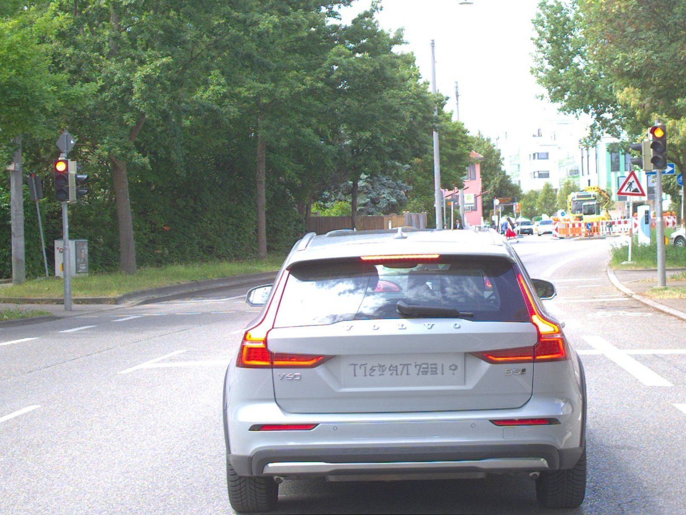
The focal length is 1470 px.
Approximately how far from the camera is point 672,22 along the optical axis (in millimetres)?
24576

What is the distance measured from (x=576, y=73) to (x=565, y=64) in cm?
208

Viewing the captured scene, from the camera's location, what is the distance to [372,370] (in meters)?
6.88

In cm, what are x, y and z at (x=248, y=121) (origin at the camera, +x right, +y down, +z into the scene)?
(-348, -495, 5381)

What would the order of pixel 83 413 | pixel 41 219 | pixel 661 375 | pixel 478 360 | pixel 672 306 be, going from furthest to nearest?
pixel 41 219 > pixel 672 306 > pixel 661 375 > pixel 83 413 > pixel 478 360

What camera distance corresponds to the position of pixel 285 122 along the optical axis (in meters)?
49.0

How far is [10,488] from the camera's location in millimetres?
9032

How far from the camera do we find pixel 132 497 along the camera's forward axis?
8579 millimetres

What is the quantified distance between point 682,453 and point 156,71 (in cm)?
2596

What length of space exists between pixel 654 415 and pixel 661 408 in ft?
1.31

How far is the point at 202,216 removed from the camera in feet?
181

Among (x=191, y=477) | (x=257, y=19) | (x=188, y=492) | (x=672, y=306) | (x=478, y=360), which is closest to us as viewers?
(x=478, y=360)

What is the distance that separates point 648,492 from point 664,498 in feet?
0.55

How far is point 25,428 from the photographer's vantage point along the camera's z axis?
39.6ft

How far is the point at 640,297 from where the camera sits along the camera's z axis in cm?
2745

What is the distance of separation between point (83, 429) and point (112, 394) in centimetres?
263

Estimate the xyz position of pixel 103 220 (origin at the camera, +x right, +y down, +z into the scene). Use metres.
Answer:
(-7.85, -1.21, 48.30)

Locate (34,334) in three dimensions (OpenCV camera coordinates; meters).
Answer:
(-5.25, 1.30, 25.00)

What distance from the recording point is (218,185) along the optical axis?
5515 centimetres

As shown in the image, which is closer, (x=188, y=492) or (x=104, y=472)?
(x=188, y=492)

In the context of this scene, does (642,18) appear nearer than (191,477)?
No

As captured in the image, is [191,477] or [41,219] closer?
[191,477]

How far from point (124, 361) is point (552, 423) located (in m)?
12.3
